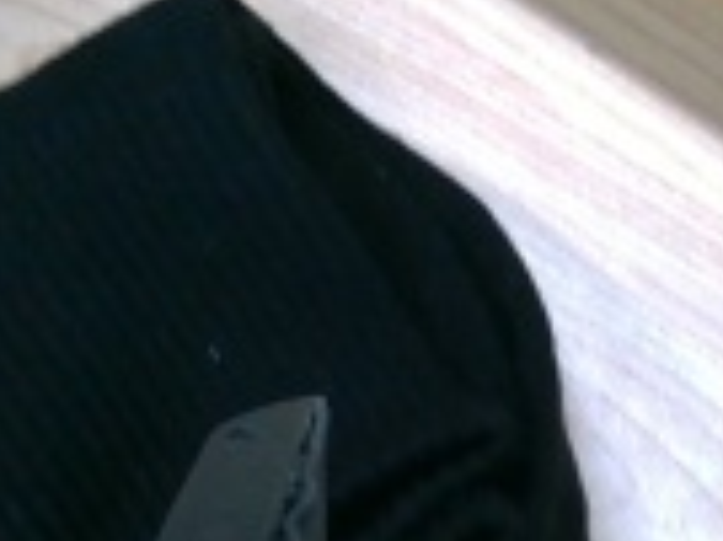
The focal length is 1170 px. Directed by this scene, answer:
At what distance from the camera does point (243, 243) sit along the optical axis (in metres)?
0.186

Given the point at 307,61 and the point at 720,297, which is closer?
the point at 720,297

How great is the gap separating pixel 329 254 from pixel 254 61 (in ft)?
0.121

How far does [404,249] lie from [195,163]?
36 millimetres

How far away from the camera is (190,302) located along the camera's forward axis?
18.5cm

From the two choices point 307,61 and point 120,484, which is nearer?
point 120,484

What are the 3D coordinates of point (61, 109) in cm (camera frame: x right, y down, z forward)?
(-4.9, -2.6, 19.9)

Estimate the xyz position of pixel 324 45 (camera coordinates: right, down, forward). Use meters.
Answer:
(-0.006, -0.040, 0.219)

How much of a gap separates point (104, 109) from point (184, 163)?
17 mm

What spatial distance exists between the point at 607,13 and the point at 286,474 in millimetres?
144

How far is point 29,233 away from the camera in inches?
7.57

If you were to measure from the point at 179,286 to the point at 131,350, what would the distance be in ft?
0.041

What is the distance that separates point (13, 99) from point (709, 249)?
4.59 inches

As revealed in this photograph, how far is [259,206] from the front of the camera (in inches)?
7.35

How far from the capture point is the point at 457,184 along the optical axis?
0.637ft

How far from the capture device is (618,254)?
188mm

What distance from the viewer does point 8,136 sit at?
0.649ft

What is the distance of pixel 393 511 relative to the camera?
0.168 m

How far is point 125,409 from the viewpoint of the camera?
0.597 ft

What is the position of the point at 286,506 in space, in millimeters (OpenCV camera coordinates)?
(-5, 17, 82)
